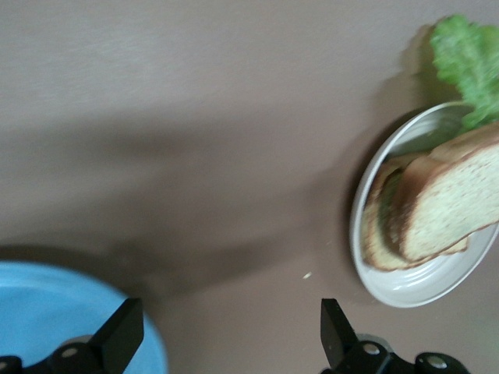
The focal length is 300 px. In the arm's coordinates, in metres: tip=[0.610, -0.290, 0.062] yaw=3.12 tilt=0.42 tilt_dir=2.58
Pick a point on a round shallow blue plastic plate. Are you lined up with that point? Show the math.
Round shallow blue plastic plate: pixel (52, 305)
Going straight down, the gripper lands at: (203, 246)
Offset right in the picture ≈ -0.102 m
Offset up in the picture ≈ -0.016 m
Picture right, in the arm's axes = (cos(yaw), sin(yaw)) = (cos(3.12), sin(3.12)) = (-1.000, 0.022)
Picture up, in the arm's axes = (-sin(yaw), cos(yaw)) = (-0.022, -1.000)
Move = offset right · picture right + offset up · picture up = -0.102 · (-1.000, 0.022) + (-0.016) · (-0.022, -1.000) = (0.102, 0.014) m
Target = tip + move = (0.610, -0.290) + (0.102, 0.014) = (0.712, -0.276) m
Distance to move = √(0.102² + 0.014²) = 0.103 m
Lined up (within 0.02 m)? 0.103 ≥ 0.02, so no
